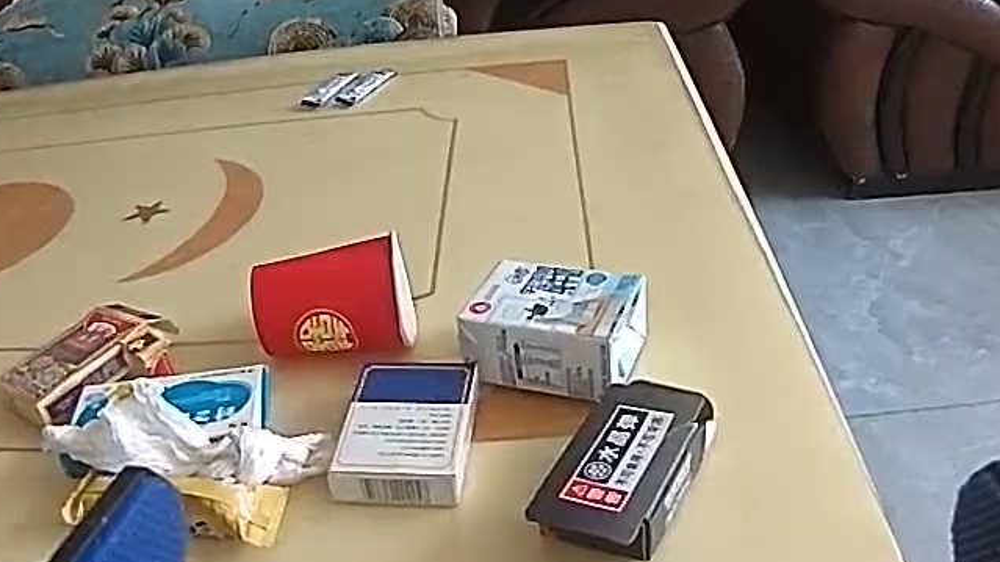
Q1. Is the red paper cup located at (338,301) wider than 4 centimetres in width? Yes or no?
A1. Yes

Q2. Toward which side of the image, left or right, must the red paper cup located at (338,301) move to be horizontally centred?
A2. Right

